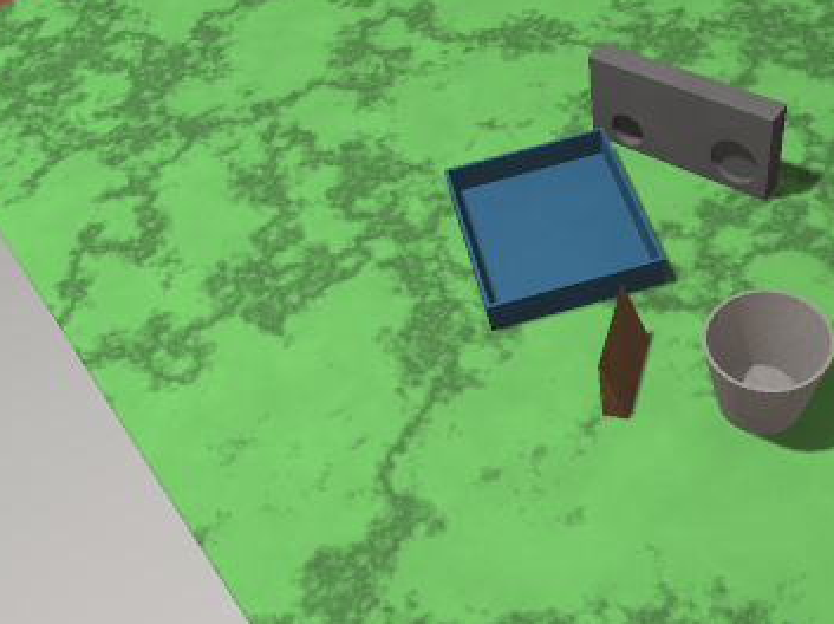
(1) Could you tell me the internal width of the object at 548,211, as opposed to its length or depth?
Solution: 14.5 cm
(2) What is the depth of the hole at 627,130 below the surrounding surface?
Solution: 1.1 cm
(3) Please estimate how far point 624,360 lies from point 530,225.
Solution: 19.2 cm
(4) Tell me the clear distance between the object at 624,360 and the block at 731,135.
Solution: 17.9 cm
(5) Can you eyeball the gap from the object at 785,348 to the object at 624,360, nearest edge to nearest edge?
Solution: 6.0 cm
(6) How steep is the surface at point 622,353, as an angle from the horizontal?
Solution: 72 degrees
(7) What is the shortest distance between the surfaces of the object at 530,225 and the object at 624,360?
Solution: 4.0 cm
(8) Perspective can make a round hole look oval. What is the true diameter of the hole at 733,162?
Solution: 4.6 cm
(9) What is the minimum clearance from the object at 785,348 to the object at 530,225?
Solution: 9.7 cm
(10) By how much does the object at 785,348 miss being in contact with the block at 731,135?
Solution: 16.4 cm
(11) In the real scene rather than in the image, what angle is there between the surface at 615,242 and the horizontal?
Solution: 0 degrees
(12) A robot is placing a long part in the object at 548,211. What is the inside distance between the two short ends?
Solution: 16.6 cm
